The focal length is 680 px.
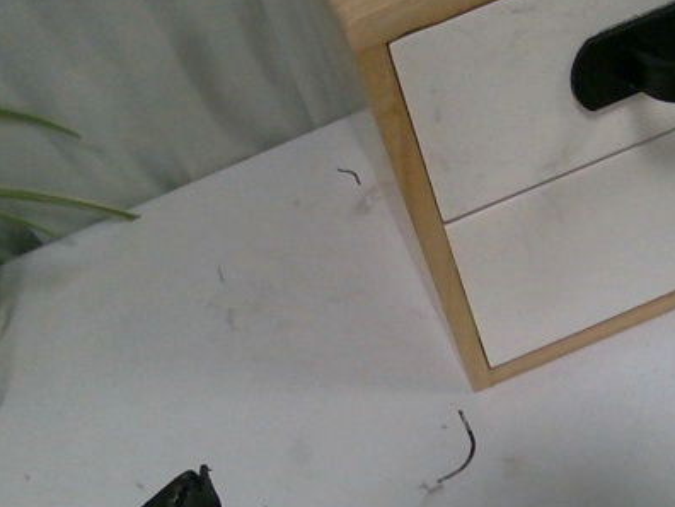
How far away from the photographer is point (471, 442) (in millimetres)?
327

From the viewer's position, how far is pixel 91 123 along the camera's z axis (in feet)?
1.799

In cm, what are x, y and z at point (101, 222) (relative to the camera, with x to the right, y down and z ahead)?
(-19.9, -2.5, 60.2)

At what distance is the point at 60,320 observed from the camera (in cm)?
51.9

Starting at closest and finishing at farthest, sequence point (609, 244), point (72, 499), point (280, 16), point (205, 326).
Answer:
point (609, 244)
point (72, 499)
point (205, 326)
point (280, 16)

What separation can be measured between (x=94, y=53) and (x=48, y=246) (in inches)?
6.98

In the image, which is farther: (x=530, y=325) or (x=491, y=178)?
(x=530, y=325)

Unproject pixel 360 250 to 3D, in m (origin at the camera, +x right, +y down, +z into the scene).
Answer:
(0.016, -0.002, 0.465)

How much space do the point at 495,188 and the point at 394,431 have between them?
149 millimetres

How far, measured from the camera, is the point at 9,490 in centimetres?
41.2

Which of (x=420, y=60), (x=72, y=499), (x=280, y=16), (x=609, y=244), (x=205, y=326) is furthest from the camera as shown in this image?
(x=280, y=16)

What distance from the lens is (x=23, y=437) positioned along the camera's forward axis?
0.441m

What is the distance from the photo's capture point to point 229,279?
1.606 feet

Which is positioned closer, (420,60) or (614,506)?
(420,60)

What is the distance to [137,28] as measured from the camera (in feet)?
1.668

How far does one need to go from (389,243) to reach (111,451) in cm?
21.5

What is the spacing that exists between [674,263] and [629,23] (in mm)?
135

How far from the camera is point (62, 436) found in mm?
431

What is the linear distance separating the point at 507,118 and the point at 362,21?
6.4 centimetres

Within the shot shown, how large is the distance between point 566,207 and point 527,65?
6.9 centimetres

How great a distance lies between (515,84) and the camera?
0.237 m

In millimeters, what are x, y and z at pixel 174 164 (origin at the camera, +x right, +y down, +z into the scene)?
(-133, -72, 588)
